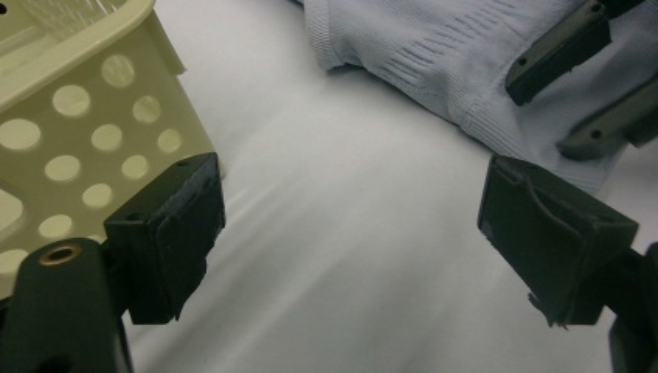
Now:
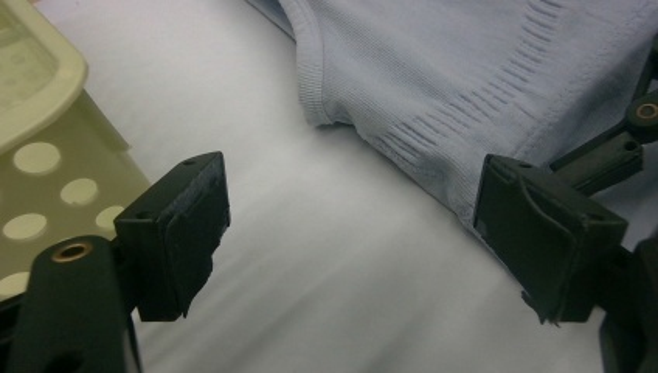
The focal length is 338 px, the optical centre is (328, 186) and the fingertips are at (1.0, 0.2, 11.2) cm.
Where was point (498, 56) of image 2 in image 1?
out of view
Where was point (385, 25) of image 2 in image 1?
out of view
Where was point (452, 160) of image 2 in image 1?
[448, 75]
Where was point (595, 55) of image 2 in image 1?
out of view
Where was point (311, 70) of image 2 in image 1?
[318, 13]
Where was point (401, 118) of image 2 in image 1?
[401, 44]
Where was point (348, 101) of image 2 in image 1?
[353, 35]
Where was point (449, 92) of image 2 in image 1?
[444, 16]
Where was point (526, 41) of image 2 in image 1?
out of view
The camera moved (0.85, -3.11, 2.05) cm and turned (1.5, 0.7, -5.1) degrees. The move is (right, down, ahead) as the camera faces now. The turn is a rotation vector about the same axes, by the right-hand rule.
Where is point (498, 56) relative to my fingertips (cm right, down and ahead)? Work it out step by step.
In image 1: out of view, so can't triangulate
Depth ≈ 15.0 cm
Right of the camera = (x - centre x) · depth / focal length = (498 - 328) · 15.0 / 338 = 7.5 cm
Down from the camera = (y - centre y) · depth / focal length = (56 - 186) · 15.0 / 338 = -5.8 cm
Offset = (right, down, depth) - fingertips = (7.5, -5.8, 15.0) - (1.0, 0.2, 11.2) = (6.5, -6.0, 3.8) cm
Between the fingers? no
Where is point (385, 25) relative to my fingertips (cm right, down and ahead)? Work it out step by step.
In image 1: out of view, so can't triangulate
Depth ≈ 16.2 cm
Right of the camera = (x - centre x) · depth / focal length = (385 - 328) · 16.2 / 338 = 2.7 cm
Down from the camera = (y - centre y) · depth / focal length = (25 - 186) · 16.2 / 338 = -7.7 cm
Offset = (right, down, depth) - fingertips = (2.7, -7.7, 16.2) - (1.0, 0.2, 11.2) = (1.7, -7.9, 5.0) cm
Between the fingers? no
